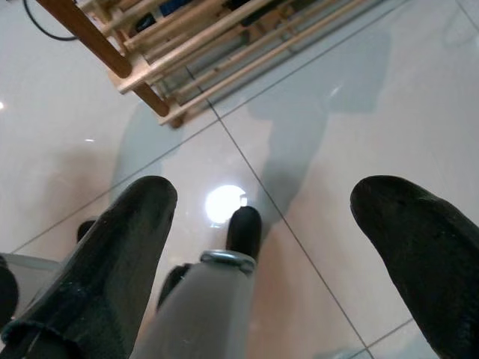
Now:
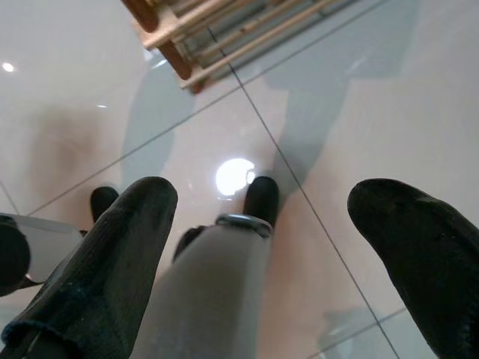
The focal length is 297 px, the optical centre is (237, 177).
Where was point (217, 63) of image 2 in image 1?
[194, 99]
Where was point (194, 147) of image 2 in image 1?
[175, 181]
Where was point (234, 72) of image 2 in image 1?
[212, 107]
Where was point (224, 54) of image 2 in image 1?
[201, 90]
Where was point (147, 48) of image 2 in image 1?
[122, 92]
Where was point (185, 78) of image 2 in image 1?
[163, 116]
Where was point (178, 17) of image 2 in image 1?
[150, 64]
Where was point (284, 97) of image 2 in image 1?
[260, 129]
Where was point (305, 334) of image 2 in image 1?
out of view
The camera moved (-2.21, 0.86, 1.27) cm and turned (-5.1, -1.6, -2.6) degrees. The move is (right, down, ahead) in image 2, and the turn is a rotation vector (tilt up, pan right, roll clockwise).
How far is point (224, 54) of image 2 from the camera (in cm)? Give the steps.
Match in image 1: (201, 90)
Lens distortion: small
Corrected for the turn = (201, 90) rotated by (5.1, 1.6, 2.6) degrees = (213, 59)
Parallax in x = 213 - 224 = -11 px
Pixels from centre = 213 - 237 = -24 px
Depth = (focal length · move right - pixels from centre · move ahead) / parallax = (297 · (-2.21) - (-24) · 1.27) / (-11) = (-656.37 - (-30.48)) / (-11) = -625.89 / (-11) = 56.9 cm
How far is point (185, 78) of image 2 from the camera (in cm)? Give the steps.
Match in image 1: (163, 116)
Lens distortion: small
Corrected for the turn = (163, 116) rotated by (5.1, 1.6, 2.6) degrees = (174, 85)
Parallax in x = 174 - 185 = -11 px
Pixels from centre = 174 - 237 = -63 px
Depth = (focal length · move right - pixels from centre · move ahead) / parallax = (297 · (-2.21) - (-63) · 1.27) / (-11) = (-656.37 - (-80.01)) / (-11) = -576.36 / (-11) = 52.4 cm
